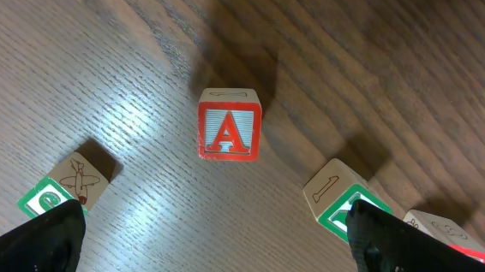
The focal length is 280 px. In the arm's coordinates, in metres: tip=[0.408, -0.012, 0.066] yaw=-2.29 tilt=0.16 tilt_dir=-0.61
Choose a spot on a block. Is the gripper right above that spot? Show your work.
Block: at (229, 106)
Spot straight below the gripper: (212, 159)
Gap right in the image ≈ 0.008 m
Gap up in the image ≈ 0.027 m
Image right, in the arm's axes = (cos(yaw), sin(yaw)) = (cos(-2.29), sin(-2.29)) = (-0.659, -0.752)
Image up, in the arm's axes = (-sin(yaw), cos(yaw)) = (0.752, -0.659)
Move = gap right × image right + gap up × image up = 0.008 × (-0.659, -0.752) + 0.027 × (0.752, -0.659) = (0.015, -0.024) m
Target = tip + move = (0.408, -0.012) + (0.015, -0.024) = (0.423, -0.036) m
Length of the move = √(0.015² + (-0.024)²) = 0.028 m
Lined up (within 0.02 m)? 0.028 ≥ 0.02, so no
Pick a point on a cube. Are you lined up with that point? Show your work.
Cube: at (434, 225)
Spot straight below the gripper: (212, 159)
Gap right in the image ≈ 0.132 m
Gap up in the image ≈ -0.047 m
Image right, in the arm's axes = (cos(yaw), sin(yaw)) = (cos(-2.29), sin(-2.29)) = (-0.659, -0.752)
Image up, in the arm's axes = (-sin(yaw), cos(yaw)) = (0.752, -0.659)
Move = gap right × image right + gap up × image up = 0.132 × (-0.659, -0.752) + (-0.047) × (0.752, -0.659) = (-0.122, -0.068) m
Target = tip + move = (0.408, -0.012) + (-0.122, -0.068) = (0.286, -0.080) m
Length of the move = √((-0.122)² + (-0.068)²) = 0.140 m
Lined up (within 0.02 m)? 0.140 ≥ 0.02, so no
